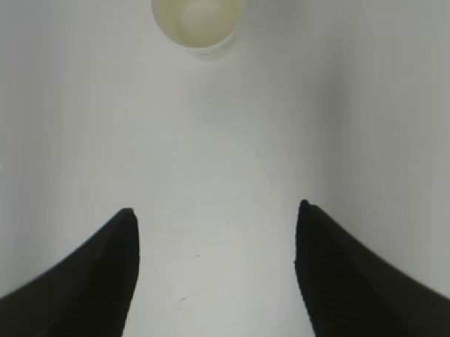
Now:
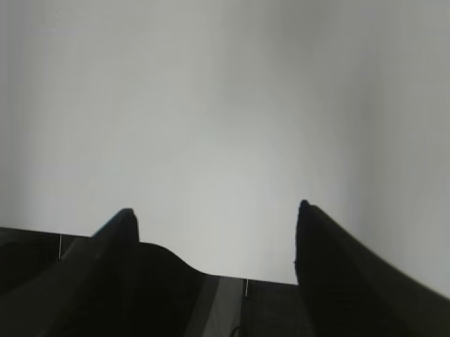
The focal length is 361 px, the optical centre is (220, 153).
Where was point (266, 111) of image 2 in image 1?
[277, 257]
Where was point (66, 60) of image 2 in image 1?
[82, 212]
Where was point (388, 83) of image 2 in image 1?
[389, 231]
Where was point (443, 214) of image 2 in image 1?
out of view
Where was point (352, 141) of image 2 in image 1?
hidden
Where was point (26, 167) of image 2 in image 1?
hidden
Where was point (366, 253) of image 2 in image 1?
on the gripper
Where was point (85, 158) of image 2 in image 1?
hidden
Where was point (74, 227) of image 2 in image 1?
out of view
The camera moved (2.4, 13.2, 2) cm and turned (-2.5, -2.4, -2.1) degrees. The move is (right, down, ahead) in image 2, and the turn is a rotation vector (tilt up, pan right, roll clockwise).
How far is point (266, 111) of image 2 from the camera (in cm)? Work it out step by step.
Match in image 1: (277, 257)
Lens distortion: small
With the camera's turn undone = (277, 257) rotated by (2.5, 2.4, 2.1) degrees = (288, 243)
Disparity in y = 243 - 111 = 132 px
Pixels from centre = 243 - 153 = 90 px
Depth = (focal length * move down - pixels from centre * move ahead) / disparity = (361 * 13.2 - 90 * 2) / 132 = (4765.2 - 180) / 132 = 4585.2 / 132 = 34.7 cm
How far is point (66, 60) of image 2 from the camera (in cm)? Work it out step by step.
Match in image 1: (82, 212)
Lens distortion: small
With the camera's turn undone = (82, 212) rotated by (2.5, 2.4, 2.1) degrees = (98, 190)
Disparity in y = 190 - 60 = 130 px
Pixels from centre = 190 - 153 = 37 px
Depth = (focal length * move down - pixels from centre * move ahead) / disparity = (361 * 13.2 - 37 * 2) / 130 = (4765.2 - 74) / 130 = 4691.2 / 130 = 36.1 cm
